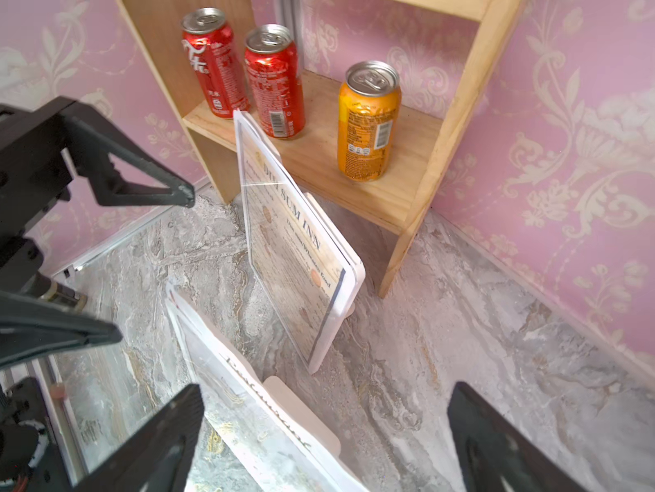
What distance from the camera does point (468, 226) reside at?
1.875ft

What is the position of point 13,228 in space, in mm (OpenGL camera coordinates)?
(-173, 9, -148)

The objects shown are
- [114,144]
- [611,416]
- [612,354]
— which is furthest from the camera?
[612,354]

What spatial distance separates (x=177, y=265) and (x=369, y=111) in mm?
471

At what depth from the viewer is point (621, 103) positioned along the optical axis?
30.6cm

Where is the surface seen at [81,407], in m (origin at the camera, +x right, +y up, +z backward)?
(-0.393, -0.240, -0.436)

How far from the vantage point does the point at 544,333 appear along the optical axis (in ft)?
1.592

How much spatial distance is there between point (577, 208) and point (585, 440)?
317 mm

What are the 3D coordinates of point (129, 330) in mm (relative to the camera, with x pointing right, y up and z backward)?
(-357, -140, -491)

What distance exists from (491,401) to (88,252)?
0.816 meters

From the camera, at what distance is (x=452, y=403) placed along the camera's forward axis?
0.314 feet

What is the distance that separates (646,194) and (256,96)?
1.598 ft

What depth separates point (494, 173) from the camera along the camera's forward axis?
0.465 meters

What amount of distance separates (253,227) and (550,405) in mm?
524

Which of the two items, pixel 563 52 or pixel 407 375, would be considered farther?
pixel 407 375

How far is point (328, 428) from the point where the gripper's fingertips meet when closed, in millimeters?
385

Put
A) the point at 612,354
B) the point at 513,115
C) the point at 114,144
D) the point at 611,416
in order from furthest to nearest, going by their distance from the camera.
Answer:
the point at 612,354 > the point at 611,416 > the point at 513,115 > the point at 114,144

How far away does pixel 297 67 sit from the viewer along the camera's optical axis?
328 mm

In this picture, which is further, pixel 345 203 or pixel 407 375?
pixel 407 375

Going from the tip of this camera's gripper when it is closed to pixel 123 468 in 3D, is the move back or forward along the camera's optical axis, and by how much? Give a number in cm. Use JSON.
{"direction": "back", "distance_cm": 3.5}

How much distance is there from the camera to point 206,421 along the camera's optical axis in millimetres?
425

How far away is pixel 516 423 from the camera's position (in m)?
0.425

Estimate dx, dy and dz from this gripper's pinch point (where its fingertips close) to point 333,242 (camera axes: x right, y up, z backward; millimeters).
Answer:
(6, 52, -127)

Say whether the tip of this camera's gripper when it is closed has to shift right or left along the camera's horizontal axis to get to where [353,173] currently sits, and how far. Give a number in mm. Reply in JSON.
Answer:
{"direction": "right", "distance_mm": 33}

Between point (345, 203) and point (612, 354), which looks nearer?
point (345, 203)

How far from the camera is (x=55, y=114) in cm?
15.5

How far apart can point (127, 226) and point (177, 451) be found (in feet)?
2.209
